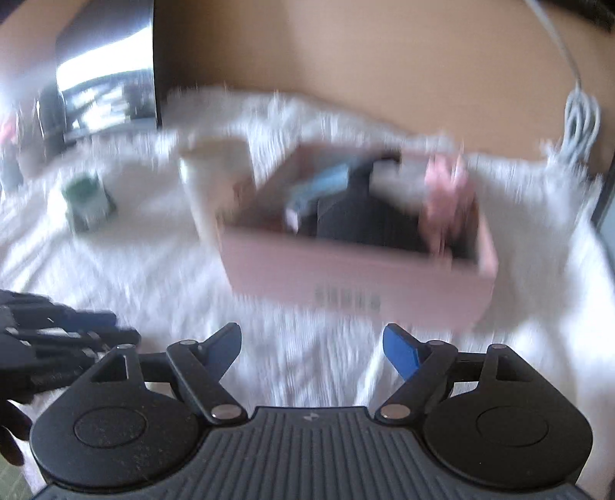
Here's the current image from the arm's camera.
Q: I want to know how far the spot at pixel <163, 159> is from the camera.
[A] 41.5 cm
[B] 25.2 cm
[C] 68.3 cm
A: [A] 41.5 cm
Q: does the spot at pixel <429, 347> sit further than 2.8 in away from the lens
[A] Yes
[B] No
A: [A] Yes
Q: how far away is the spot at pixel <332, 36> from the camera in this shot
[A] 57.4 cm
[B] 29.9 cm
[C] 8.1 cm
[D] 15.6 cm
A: [B] 29.9 cm
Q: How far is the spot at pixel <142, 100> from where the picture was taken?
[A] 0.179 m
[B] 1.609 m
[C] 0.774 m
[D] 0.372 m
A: [D] 0.372 m
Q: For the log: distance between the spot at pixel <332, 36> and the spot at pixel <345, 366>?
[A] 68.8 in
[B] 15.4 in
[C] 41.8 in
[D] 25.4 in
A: [B] 15.4 in
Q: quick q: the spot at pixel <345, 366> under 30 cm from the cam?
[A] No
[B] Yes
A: [B] Yes
